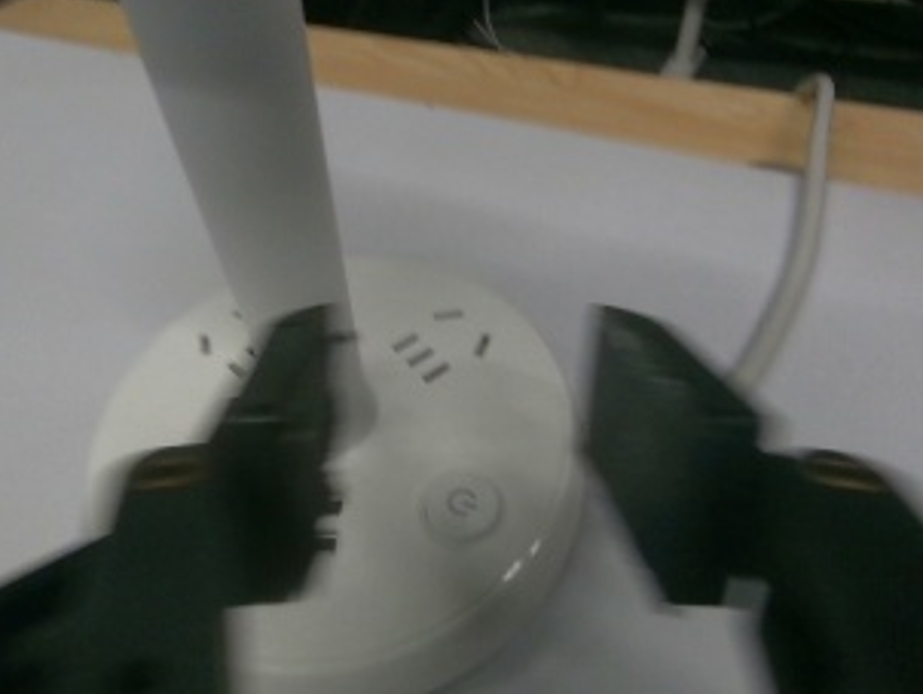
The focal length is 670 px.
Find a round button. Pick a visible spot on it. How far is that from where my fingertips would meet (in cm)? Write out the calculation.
Where the fingertips would meet: at (448, 365), depth ≈ 11.2 cm
Round button: at (463, 496), depth ≈ 13.8 cm
Ahead = object depth − fingertip depth = 13.8 − 11.2 = 2.6 cm
Right of the fingertips ≈ 0.5 cm
Down from the fingertips ≈ 2.9 cm
Distance = √(ahead² + right² + down²) = √(2.6² + 0.5² + 2.9²) = 3.9 cm
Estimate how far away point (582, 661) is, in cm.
14.3
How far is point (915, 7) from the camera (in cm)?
141.5
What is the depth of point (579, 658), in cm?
14.4
